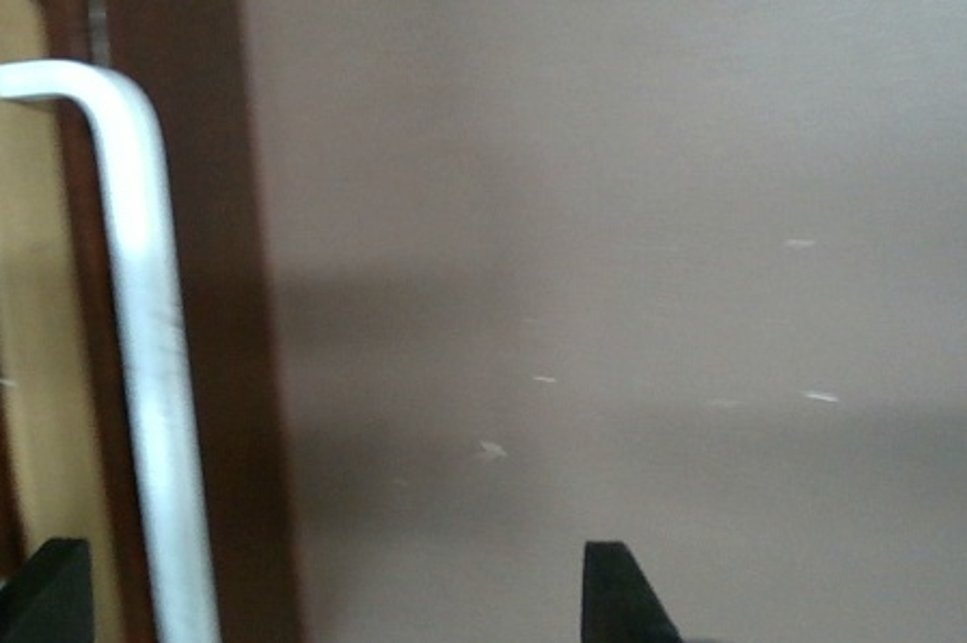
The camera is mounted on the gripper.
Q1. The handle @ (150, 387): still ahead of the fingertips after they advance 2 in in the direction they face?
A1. no

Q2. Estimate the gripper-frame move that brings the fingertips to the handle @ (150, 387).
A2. 4 cm to the left, 3 cm up, 2 cm forward

